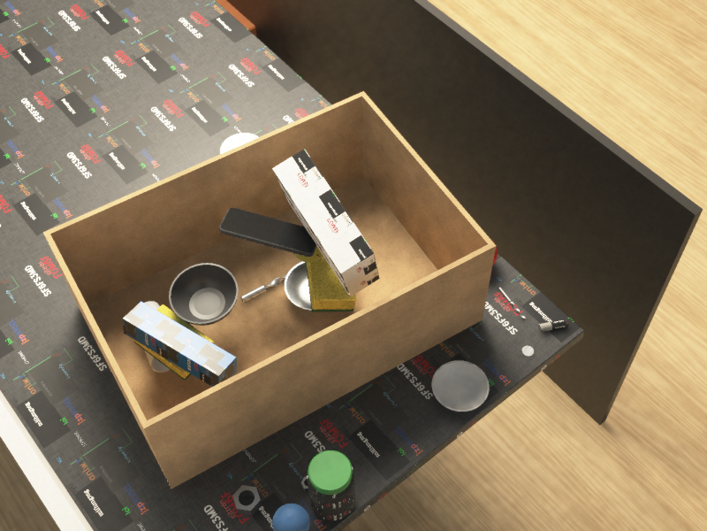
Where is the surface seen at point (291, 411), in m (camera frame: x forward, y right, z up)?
(1.514, -0.100, -0.234)

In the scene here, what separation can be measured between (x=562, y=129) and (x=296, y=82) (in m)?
0.586

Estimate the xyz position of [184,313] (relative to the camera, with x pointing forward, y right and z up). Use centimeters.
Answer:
(156.6, -28.1, -8.0)

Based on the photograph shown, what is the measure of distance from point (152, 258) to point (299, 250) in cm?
30.8

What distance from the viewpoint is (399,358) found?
62.65 inches

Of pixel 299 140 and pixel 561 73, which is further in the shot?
pixel 561 73

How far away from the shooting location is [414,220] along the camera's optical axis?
5.622ft

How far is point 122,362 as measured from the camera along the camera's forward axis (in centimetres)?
161.7

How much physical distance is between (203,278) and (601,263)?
2.620ft

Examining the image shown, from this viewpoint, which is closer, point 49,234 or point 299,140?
point 49,234

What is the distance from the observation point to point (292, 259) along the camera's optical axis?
173.5 centimetres

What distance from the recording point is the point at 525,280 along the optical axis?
1.703 metres

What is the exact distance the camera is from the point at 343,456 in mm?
1389

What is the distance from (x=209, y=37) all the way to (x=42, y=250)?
63.5cm

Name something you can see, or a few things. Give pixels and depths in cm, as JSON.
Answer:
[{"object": "phone", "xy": [268, 232], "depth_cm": 156.4}, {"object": "box", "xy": [327, 222], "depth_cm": 142.8}]

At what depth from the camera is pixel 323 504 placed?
1.396m

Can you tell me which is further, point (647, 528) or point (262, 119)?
point (647, 528)

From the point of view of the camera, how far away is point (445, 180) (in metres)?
2.202
